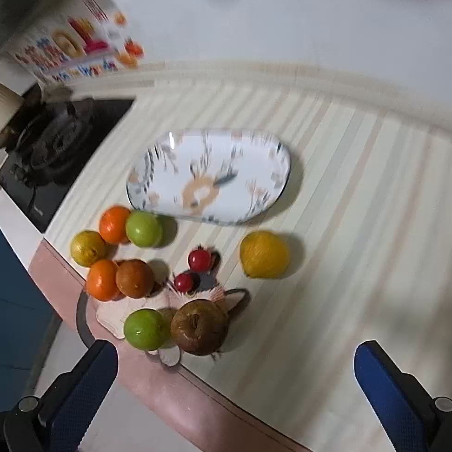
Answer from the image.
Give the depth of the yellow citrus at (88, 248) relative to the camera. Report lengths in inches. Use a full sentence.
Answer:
From where the picture was taken, the yellow citrus at (88, 248) is about 16.5 in away.
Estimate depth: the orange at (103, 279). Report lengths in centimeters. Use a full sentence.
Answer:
Along the camera's viewing axis, the orange at (103, 279) is 39.2 cm out.
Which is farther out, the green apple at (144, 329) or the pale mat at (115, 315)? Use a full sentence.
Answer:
Of the green apple at (144, 329) and the pale mat at (115, 315), the one with the larger depth is the pale mat.
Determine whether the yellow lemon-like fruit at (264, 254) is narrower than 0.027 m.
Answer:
no
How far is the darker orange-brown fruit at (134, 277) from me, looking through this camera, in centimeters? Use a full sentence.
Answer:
The darker orange-brown fruit at (134, 277) has a depth from the camera of 37.3 cm.
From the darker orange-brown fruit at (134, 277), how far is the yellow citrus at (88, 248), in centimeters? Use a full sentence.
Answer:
The 3D distance between the darker orange-brown fruit at (134, 277) and the yellow citrus at (88, 248) comes to 11.7 cm.
